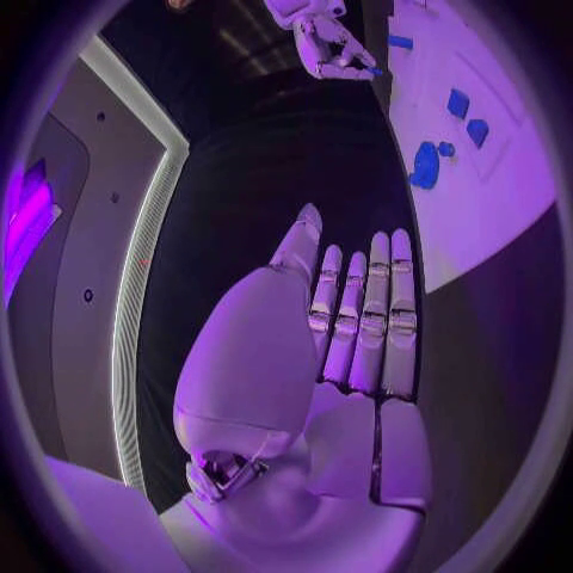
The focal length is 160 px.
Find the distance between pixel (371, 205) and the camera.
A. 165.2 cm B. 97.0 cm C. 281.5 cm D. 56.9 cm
D
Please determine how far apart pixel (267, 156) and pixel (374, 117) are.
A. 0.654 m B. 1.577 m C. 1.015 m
A
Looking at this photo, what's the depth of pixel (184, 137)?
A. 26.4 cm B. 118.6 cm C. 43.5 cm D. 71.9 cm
B
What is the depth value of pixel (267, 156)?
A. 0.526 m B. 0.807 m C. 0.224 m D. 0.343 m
B
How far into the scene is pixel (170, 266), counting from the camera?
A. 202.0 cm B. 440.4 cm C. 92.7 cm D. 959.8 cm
C
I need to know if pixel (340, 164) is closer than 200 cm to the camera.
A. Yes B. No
A
